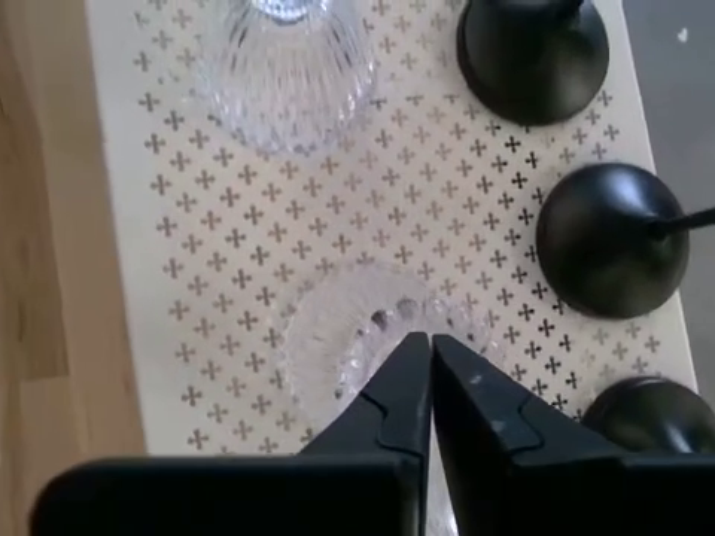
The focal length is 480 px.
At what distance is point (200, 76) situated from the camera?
186 millimetres

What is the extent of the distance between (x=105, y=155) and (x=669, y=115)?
1.54 meters

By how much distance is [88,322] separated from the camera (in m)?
0.33

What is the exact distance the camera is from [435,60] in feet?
0.65

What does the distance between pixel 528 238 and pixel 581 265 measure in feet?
0.08

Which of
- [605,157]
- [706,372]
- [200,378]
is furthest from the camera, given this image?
[706,372]

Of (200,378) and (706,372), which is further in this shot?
(706,372)

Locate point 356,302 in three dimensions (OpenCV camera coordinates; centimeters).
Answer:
(0.0, 1.4, 18.7)

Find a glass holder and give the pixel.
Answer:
(353, 335)

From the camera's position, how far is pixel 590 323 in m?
0.20

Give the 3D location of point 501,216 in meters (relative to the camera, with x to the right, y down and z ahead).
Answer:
(0.059, -0.021, 0.195)

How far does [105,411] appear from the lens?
12.69 inches

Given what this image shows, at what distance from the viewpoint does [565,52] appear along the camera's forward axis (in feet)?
0.59

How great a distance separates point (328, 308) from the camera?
18.6 cm

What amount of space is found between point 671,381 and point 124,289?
21.9 centimetres

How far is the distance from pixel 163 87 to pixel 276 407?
0.13 meters

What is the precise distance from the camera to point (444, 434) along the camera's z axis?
8.6 centimetres

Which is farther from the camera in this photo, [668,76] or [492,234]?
[668,76]
